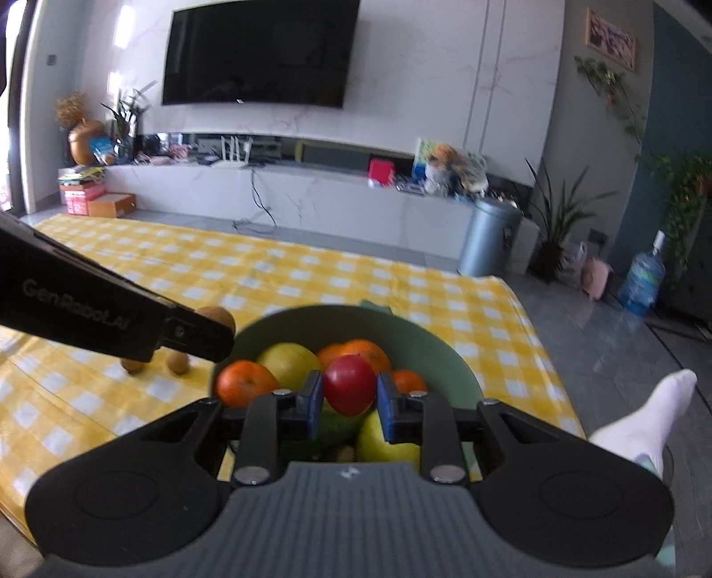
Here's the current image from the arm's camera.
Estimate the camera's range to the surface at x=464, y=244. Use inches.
approximately 62.6 in
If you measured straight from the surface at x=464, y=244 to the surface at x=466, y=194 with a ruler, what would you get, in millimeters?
approximately 340 mm
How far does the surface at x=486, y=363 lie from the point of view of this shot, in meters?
approximately 0.381 m
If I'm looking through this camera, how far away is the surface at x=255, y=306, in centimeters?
approximately 41.9 cm
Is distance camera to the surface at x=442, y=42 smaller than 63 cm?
no
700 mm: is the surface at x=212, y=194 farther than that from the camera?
yes
